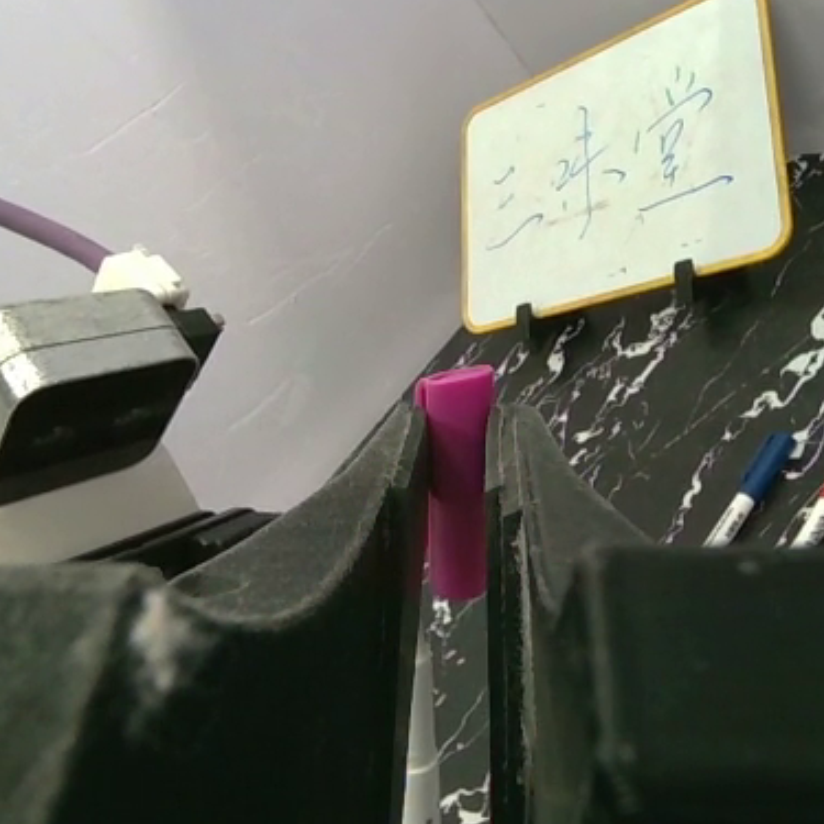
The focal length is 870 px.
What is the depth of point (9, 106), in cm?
64.3
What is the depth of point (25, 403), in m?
0.16
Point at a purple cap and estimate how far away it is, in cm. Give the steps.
Location: (455, 398)
Edge pixels: (454, 370), (454, 598)
Apparent span = 598 - 370 = 228 px
Actual span ≈ 4.0 cm
Depth = focal length · actual span / apparent span = 870 · 4.0 / 228 = 15.3 cm
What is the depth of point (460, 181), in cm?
84.4
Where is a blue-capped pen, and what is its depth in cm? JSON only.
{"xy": [778, 447], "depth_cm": 44.9}
